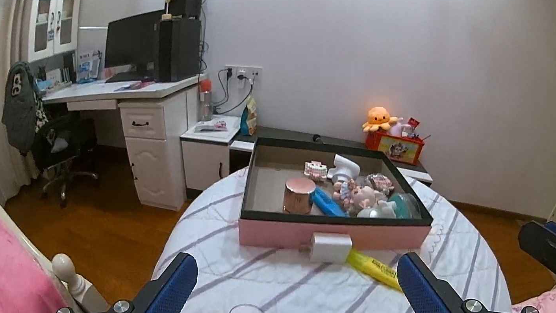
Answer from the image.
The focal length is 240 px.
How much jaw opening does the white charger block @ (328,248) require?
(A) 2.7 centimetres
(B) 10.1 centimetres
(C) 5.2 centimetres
C
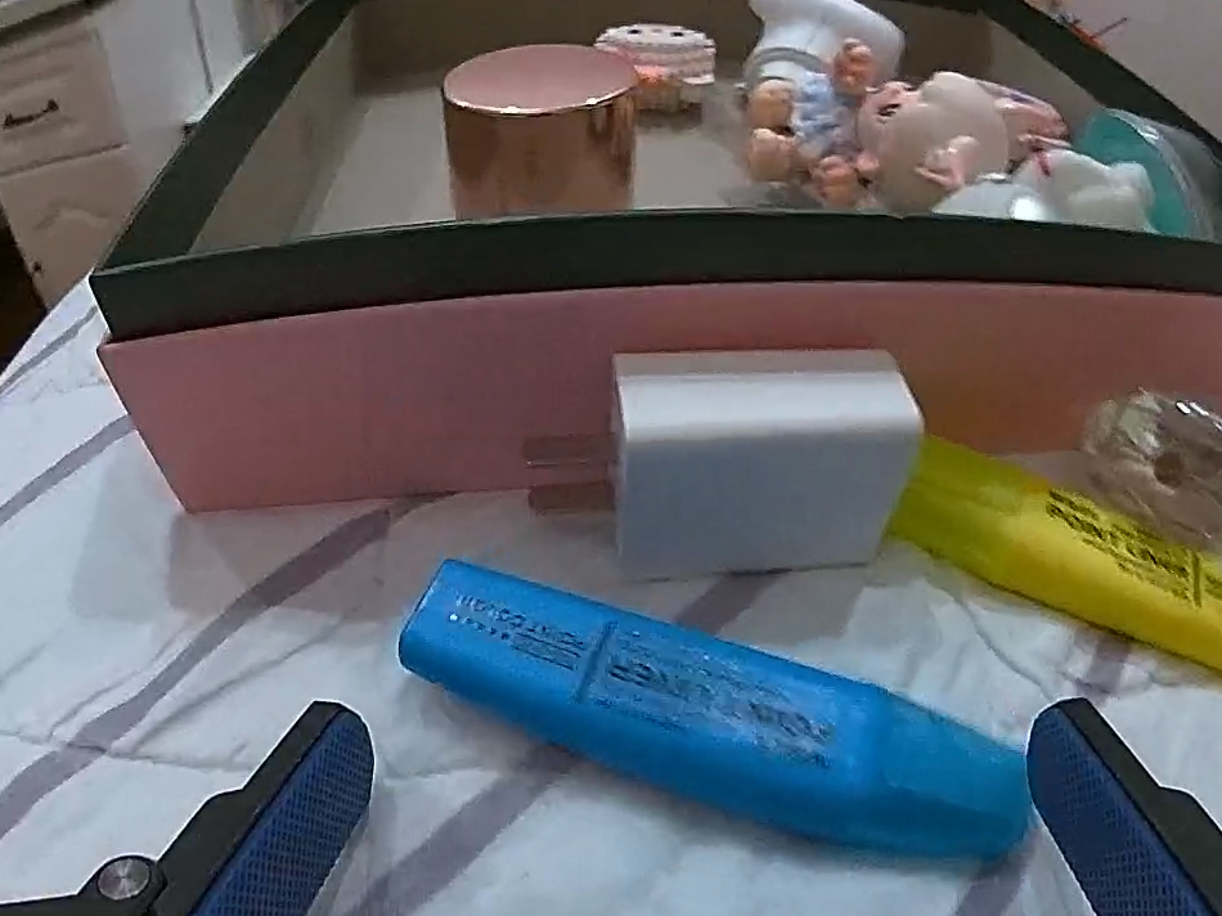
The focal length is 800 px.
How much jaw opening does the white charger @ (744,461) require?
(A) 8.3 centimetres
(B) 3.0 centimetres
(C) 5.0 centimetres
C
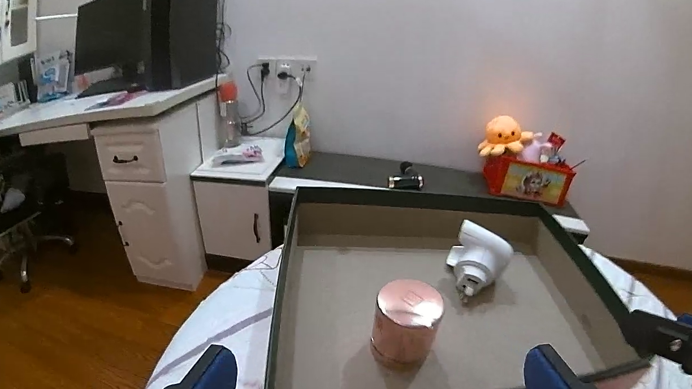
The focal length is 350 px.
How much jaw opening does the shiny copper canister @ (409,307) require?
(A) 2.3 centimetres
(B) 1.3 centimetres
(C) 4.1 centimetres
C
